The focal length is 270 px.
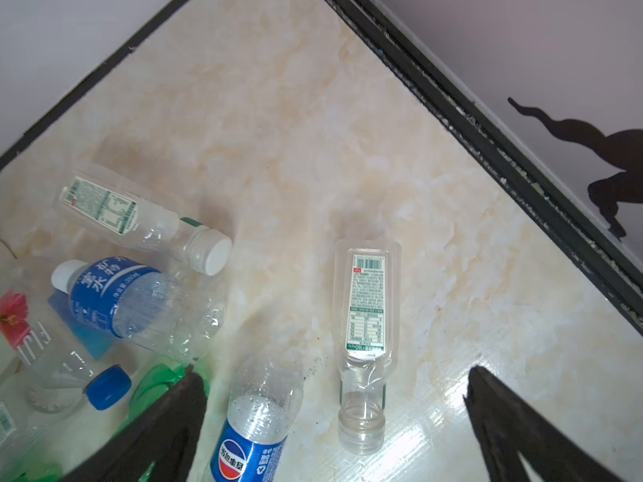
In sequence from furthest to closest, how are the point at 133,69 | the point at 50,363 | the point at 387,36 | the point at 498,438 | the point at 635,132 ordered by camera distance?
the point at 133,69 > the point at 387,36 > the point at 50,363 > the point at 635,132 > the point at 498,438

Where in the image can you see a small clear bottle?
(365, 317)

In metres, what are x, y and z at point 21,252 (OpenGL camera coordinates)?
(-0.351, -0.012, -0.336)

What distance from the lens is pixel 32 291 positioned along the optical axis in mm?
270

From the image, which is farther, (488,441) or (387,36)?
(387,36)

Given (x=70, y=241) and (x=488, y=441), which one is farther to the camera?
(x=70, y=241)

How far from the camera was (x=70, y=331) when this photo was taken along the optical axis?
10.41 inches

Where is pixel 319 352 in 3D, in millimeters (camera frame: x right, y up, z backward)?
(-2, -105, -280)

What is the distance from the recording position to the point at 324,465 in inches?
10.71

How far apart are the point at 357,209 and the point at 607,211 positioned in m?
0.263

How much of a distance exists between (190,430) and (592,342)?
0.333 meters

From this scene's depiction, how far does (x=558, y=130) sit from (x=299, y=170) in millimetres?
264

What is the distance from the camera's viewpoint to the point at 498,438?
0.080 metres

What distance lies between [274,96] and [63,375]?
1.066 feet

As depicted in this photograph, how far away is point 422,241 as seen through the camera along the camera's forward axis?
27.2 centimetres

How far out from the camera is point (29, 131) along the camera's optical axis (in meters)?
0.368

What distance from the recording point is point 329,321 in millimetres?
280

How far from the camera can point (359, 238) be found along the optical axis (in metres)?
0.281
